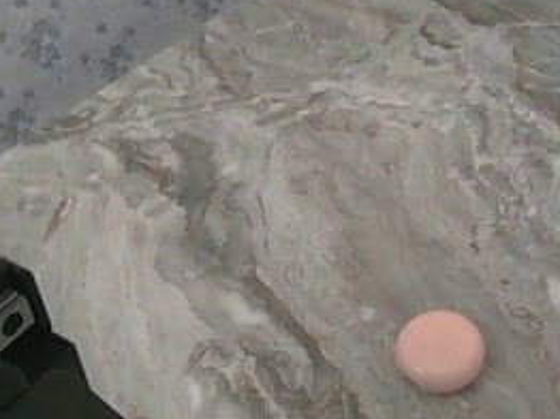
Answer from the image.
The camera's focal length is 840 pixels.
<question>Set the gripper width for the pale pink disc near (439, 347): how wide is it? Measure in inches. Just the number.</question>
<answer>1.9</answer>
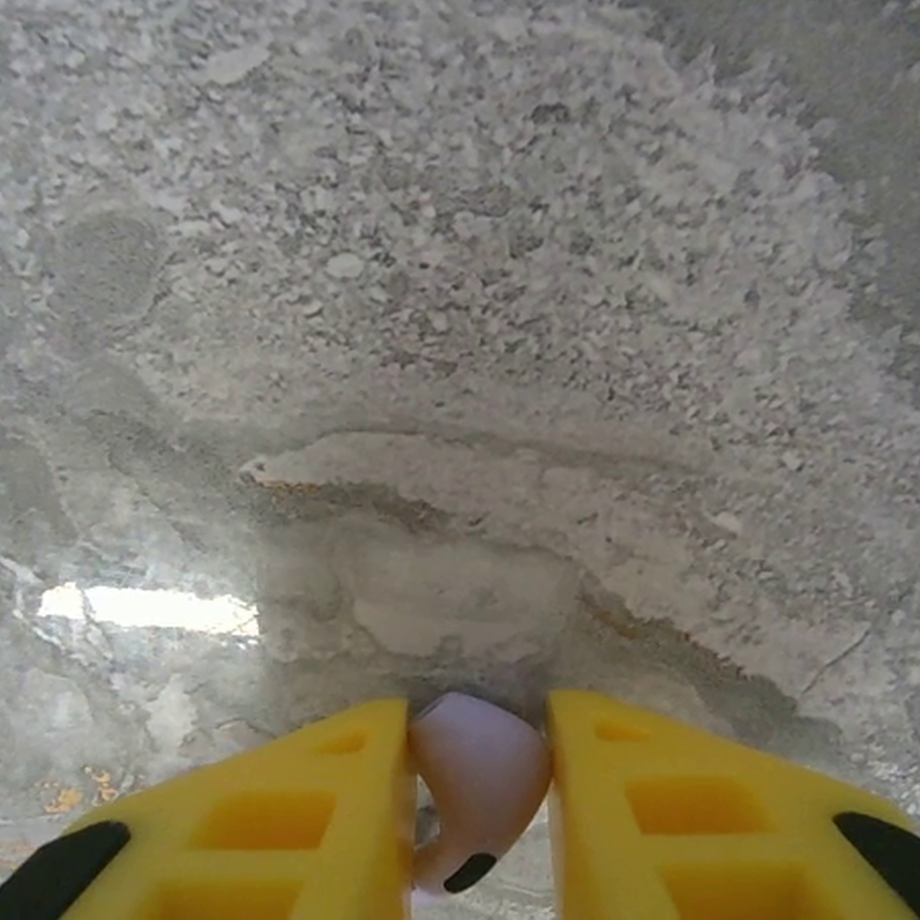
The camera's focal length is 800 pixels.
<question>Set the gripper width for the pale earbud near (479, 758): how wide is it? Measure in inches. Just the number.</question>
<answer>0.5</answer>
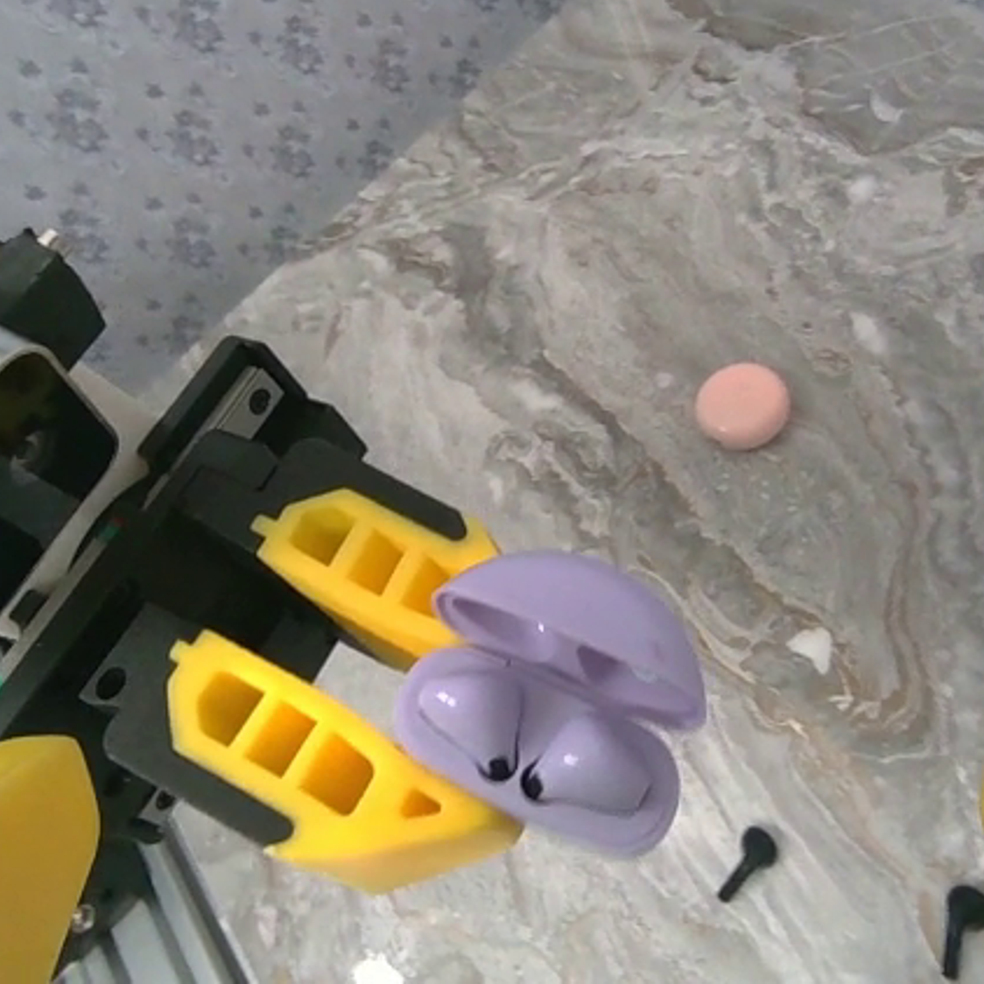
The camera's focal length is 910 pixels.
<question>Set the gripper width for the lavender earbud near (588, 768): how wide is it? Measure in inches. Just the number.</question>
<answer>0.6</answer>
